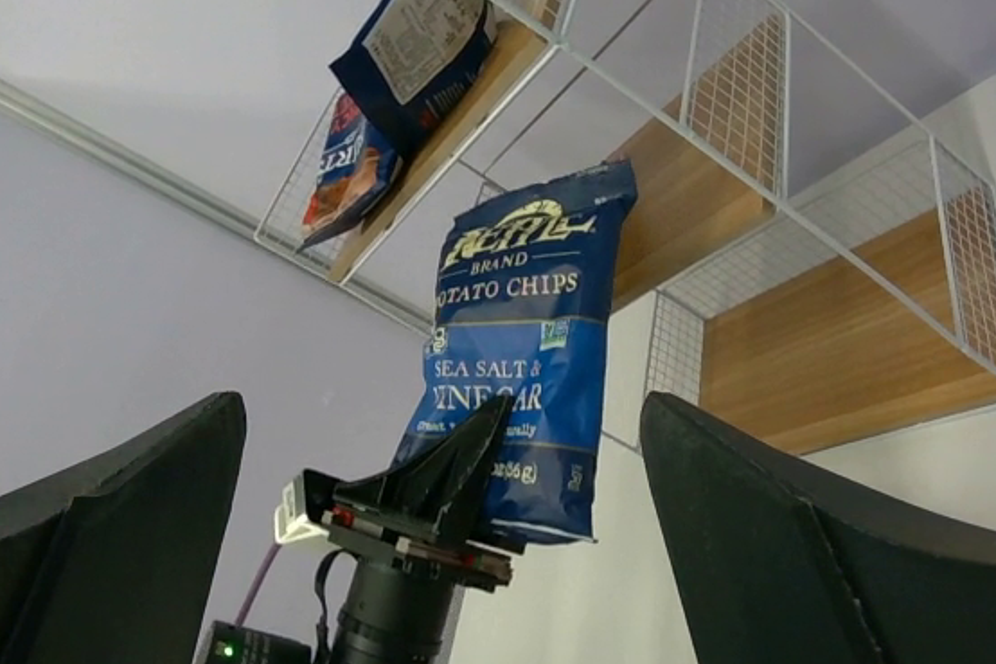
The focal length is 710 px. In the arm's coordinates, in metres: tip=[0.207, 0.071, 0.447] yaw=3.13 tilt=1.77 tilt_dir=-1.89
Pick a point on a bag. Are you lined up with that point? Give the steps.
Bag: at (525, 272)
Where the gripper would land if lowered straight down: right of the image
Offset right in the image ≈ -0.043 m
Offset up in the image ≈ 0.236 m
Image right, in the arm's axes = (cos(yaw), sin(yaw)) = (cos(3.13), sin(3.13)) = (-1.000, 0.012)
Image up, in the arm's axes = (-sin(yaw), cos(yaw)) = (-0.012, -1.000)
Move = offset right · image right + offset up · image up = -0.043 · (-1.000, 0.012) + 0.236 · (-0.012, -1.000) = (0.040, -0.237) m
Goal = tip + move = (0.207, 0.071) + (0.040, -0.237) = (0.247, -0.166) m
Distance to move = √(0.040² + (-0.237)²) = 0.240 m
Lined up (within 0.02 m)? 0.240 ≥ 0.02, so no
